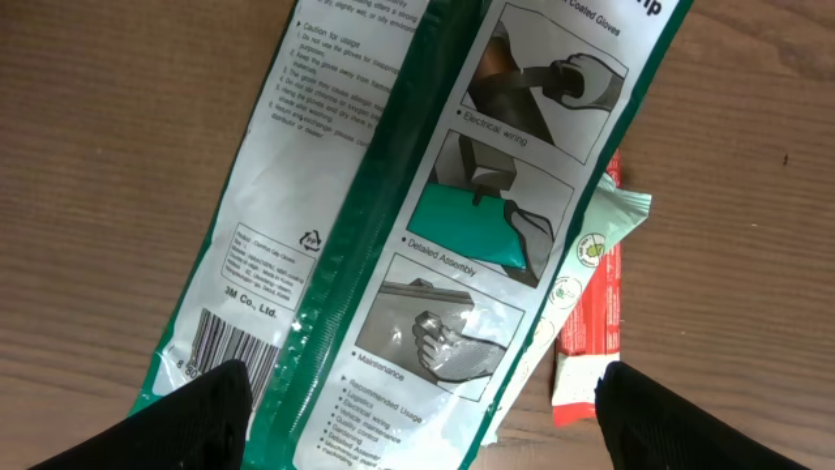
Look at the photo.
(1) Sorting the image centre and the barcode by x ascending, which comes first, the object or the centre?
Solution: the object
(2) Suppose the photo fades out column by column, beginning on the left. Is the barcode gone before the middle of the picture?
Solution: yes
